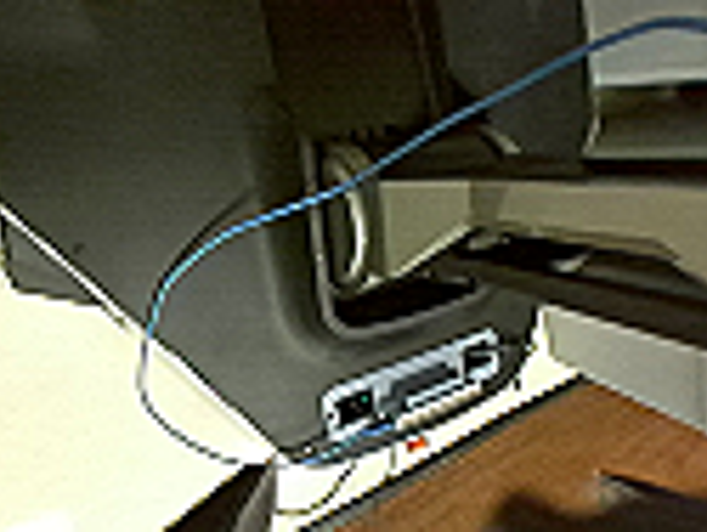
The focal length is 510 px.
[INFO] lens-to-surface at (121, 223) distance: 391 mm
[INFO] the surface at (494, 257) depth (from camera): 342 mm
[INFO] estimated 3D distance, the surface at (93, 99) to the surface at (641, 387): 1084 mm
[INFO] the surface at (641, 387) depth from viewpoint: 1040 mm
